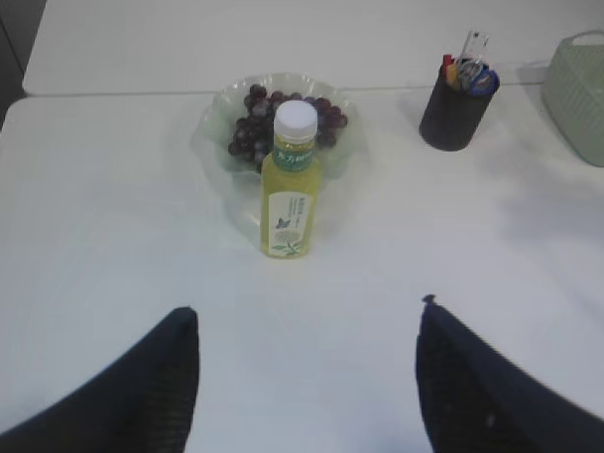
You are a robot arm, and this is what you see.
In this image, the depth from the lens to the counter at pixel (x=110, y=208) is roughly 61.5 centimetres.
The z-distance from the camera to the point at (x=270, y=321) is 54.4 centimetres.
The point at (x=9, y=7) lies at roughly 95.1 centimetres from the camera.
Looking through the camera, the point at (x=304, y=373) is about 51.4 centimetres away.
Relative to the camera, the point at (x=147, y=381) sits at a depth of 8.6 centimetres.
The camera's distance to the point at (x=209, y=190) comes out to 64.4 centimetres.
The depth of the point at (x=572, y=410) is 7.7 centimetres.
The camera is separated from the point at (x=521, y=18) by 95.8 centimetres.
